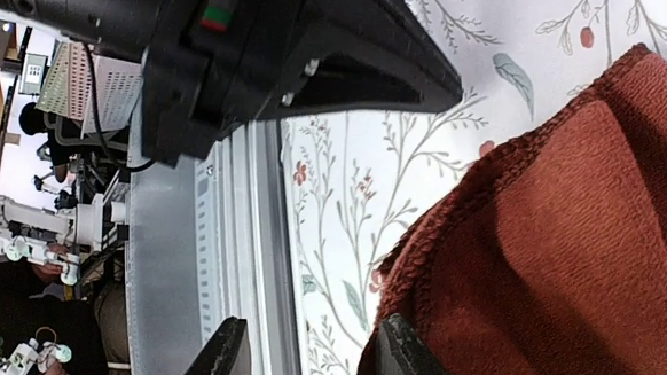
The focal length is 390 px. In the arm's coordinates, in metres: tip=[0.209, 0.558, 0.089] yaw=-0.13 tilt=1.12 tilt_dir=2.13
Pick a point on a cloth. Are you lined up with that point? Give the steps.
Cloth: at (531, 279)
Where the gripper would land if it went straight down: (471, 296)
Gap right in the picture ≈ 0.036 m
Gap up in the picture ≈ 0.008 m
Picture right, in the arm's axes = (cos(yaw), sin(yaw)) = (cos(-0.13), sin(-0.13)) = (0.992, -0.130)
Picture up, in the arm's axes = (-sin(yaw), cos(yaw)) = (0.130, 0.992)
Move = gap right × picture right + gap up × picture up = 0.036 × (0.992, -0.130) + 0.008 × (0.130, 0.992) = (0.037, 0.003) m
Target = tip + move = (0.209, 0.558) + (0.037, 0.003) = (0.246, 0.561) m
Length of the move = √(0.037² + 0.003²) = 0.037 m
Lined up (within 0.02 m)? 0.037 ≥ 0.02, so no
